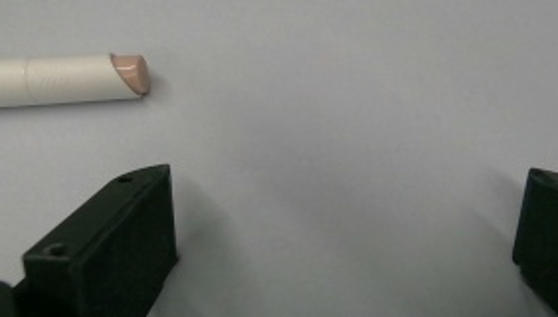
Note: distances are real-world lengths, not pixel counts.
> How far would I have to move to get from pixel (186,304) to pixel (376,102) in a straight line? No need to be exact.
approximately 7 centimetres
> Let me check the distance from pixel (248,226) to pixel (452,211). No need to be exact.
approximately 5 centimetres
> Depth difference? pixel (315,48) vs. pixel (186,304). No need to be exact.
approximately 3 centimetres
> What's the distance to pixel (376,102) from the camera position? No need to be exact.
approximately 12 centimetres
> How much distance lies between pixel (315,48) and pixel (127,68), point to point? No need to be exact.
approximately 5 centimetres
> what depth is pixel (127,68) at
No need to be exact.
approximately 11 centimetres
